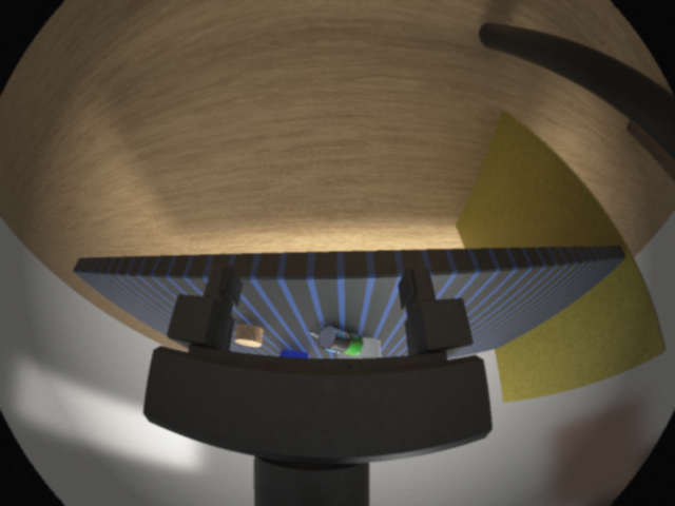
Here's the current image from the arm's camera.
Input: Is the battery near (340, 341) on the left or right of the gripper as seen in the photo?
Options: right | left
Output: right
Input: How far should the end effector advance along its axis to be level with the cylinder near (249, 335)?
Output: 1.8 cm
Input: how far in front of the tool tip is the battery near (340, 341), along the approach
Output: 1.3 cm
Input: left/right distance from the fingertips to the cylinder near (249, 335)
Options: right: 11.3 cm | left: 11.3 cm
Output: left: 11.3 cm
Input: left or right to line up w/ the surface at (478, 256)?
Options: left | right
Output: right
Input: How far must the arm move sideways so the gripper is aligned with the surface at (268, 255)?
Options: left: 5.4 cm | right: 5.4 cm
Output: left: 5.4 cm
